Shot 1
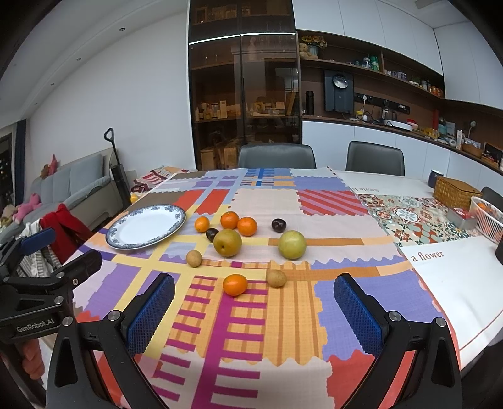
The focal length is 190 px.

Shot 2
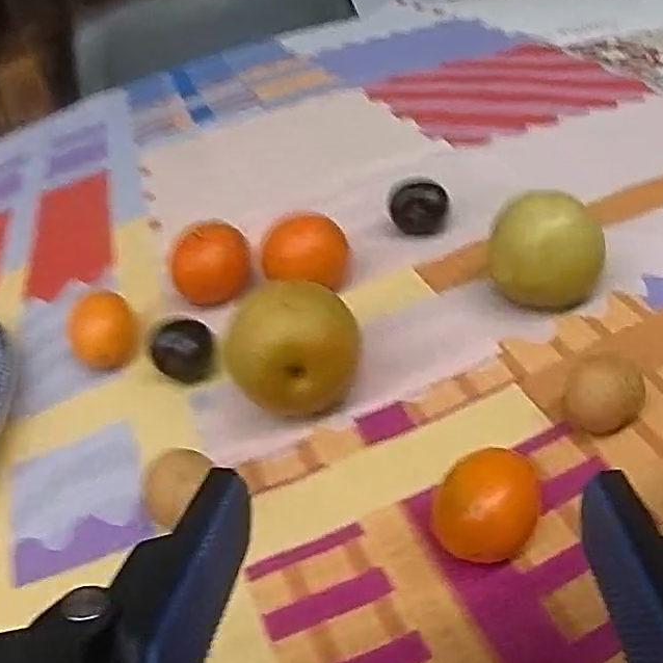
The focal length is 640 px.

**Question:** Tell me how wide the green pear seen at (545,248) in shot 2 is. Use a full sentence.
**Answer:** Width-wise, the green pear seen at (545,248) in shot 2 comes in at 49 mm.

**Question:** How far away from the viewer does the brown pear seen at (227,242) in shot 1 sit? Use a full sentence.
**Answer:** The camera sees the brown pear seen at (227,242) in shot 1 at a depth of 312 mm.

